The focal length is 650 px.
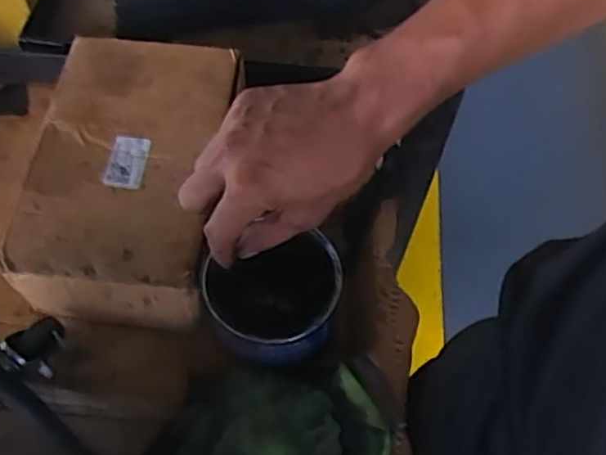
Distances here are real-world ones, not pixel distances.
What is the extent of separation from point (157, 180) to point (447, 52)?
270 mm

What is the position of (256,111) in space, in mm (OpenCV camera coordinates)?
(-29, -72, 408)

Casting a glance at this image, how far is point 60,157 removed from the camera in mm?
553

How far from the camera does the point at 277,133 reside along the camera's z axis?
392mm

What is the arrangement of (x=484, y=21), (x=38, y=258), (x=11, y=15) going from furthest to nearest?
1. (x=11, y=15)
2. (x=38, y=258)
3. (x=484, y=21)

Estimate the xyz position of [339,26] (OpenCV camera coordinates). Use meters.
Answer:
(0.041, -0.222, 0.725)

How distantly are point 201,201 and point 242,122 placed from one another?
5.9 cm

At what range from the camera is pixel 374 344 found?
20.19 inches

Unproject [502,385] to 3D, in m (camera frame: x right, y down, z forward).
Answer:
(0.116, 0.092, 0.381)

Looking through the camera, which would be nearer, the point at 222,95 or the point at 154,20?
the point at 222,95

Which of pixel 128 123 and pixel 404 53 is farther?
pixel 128 123

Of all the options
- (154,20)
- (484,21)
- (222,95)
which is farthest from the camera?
(154,20)

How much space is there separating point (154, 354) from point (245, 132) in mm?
244

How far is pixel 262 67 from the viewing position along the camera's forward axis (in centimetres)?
66.4

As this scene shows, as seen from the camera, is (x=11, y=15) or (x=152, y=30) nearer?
(x=152, y=30)

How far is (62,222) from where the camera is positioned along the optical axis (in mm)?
526

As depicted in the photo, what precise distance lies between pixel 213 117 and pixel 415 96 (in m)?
0.232

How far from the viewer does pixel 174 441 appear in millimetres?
495

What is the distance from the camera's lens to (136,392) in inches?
21.04

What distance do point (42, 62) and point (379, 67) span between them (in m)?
0.409

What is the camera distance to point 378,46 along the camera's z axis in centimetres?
40.2

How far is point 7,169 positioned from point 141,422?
29.1 cm

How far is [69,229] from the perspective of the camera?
20.58 inches
